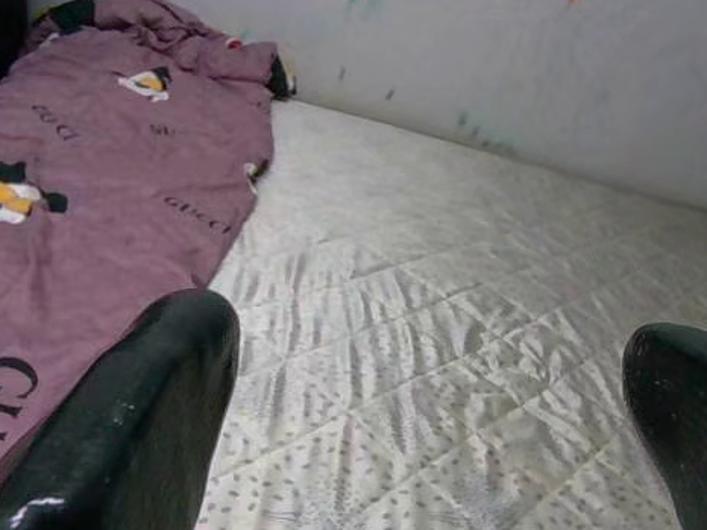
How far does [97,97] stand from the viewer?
1009mm

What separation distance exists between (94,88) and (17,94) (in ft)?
0.37

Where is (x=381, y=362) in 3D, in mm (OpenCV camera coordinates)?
(31, 108, 678)

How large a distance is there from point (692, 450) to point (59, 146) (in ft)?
3.04

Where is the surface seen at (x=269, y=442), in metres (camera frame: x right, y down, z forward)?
(-0.075, 0.158, 0.547)

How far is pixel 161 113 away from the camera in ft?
3.38

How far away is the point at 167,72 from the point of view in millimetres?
1160

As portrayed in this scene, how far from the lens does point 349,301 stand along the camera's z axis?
0.77 meters

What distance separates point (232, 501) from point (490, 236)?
0.69m

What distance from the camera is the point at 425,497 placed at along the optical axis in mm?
531

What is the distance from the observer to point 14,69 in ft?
3.55

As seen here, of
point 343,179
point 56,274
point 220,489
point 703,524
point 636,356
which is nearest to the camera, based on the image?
point 703,524

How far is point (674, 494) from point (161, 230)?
2.404ft

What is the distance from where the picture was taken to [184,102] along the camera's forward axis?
1.09 m

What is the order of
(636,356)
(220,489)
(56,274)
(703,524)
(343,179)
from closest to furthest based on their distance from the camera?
1. (703,524)
2. (636,356)
3. (220,489)
4. (56,274)
5. (343,179)

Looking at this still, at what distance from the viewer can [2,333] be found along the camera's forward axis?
0.54m

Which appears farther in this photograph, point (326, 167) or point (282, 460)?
point (326, 167)

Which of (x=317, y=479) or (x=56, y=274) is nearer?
(x=317, y=479)

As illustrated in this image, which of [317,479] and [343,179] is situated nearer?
[317,479]

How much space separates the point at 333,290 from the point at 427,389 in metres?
0.19

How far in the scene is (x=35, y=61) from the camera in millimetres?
1088

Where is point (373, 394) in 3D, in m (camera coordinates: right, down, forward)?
(0.021, 0.133, 0.631)

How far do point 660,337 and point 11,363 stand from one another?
53.3 cm
